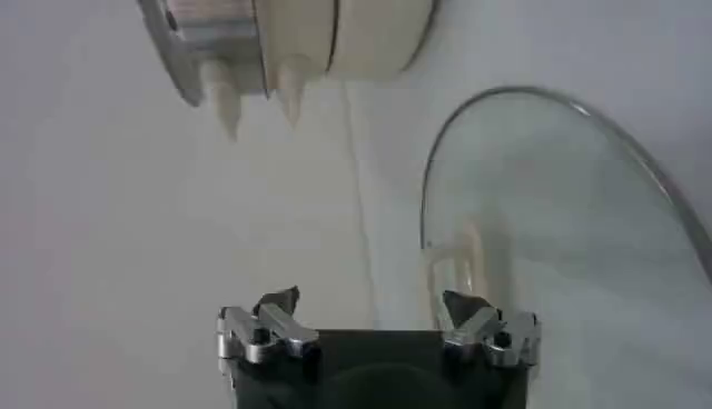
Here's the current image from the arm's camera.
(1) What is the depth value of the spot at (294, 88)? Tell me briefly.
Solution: About 0.304 m from the camera.
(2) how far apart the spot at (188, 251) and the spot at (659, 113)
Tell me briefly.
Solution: approx 0.619 m
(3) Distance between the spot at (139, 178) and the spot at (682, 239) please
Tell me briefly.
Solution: About 0.645 m apart.
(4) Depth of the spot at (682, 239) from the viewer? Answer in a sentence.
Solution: It's about 0.160 m away.
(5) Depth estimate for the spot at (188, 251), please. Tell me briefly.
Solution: 0.609 m, roughly.
